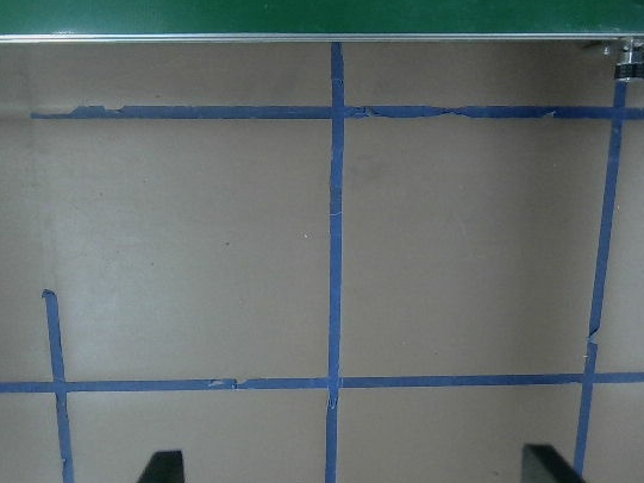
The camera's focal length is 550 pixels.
Question: Which has the larger depth value, point (593, 439) or point (13, 51)?
Answer: point (593, 439)

Question: If I drew a straight line from point (413, 456) to point (239, 357), how long would it be, in m?
Answer: 0.192 m

Question: What's the range from the camera to point (599, 309), in m?
Answer: 0.509 m

Question: depth of point (172, 386)
[m]
Answer: 0.497 m

Question: Could you tell me how far apart point (13, 51) and point (599, 309) really are, in m?
Answer: 0.547 m

